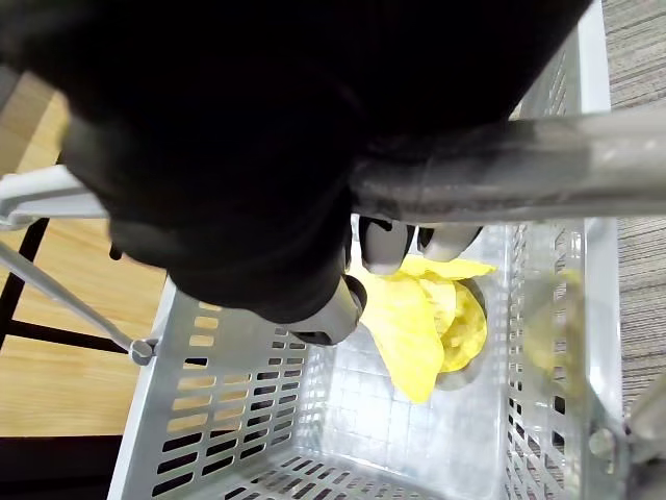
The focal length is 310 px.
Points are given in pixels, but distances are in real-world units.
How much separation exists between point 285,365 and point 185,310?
14.1cm

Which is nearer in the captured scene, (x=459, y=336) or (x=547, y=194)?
(x=547, y=194)

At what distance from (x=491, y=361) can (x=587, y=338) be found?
0.194 metres

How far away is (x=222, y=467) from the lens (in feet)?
0.884

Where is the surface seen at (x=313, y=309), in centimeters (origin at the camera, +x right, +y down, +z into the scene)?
(-0.3, 1.2, 8.2)

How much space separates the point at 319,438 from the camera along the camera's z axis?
343 mm

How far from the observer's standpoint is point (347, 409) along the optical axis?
0.340m

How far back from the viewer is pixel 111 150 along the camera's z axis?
43 millimetres

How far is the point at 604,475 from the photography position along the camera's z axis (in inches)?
3.77

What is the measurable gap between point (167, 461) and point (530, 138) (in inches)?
10.82

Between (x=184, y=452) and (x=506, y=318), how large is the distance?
0.285m

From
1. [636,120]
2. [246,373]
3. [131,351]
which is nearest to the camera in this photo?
[636,120]

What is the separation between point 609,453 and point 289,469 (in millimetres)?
276

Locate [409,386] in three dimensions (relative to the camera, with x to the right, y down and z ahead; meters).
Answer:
(0.074, 0.109, 0.274)

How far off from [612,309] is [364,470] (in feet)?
0.949

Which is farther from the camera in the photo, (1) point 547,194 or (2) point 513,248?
(2) point 513,248

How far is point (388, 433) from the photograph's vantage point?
318 mm

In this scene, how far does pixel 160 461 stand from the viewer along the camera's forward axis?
0.216m

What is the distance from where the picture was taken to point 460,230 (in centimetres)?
10.1

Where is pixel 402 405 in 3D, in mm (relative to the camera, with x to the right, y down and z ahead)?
(78, 145, 318)

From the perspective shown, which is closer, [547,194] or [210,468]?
[547,194]

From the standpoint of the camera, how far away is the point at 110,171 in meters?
0.045

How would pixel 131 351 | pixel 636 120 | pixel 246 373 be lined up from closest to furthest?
pixel 636 120 < pixel 131 351 < pixel 246 373
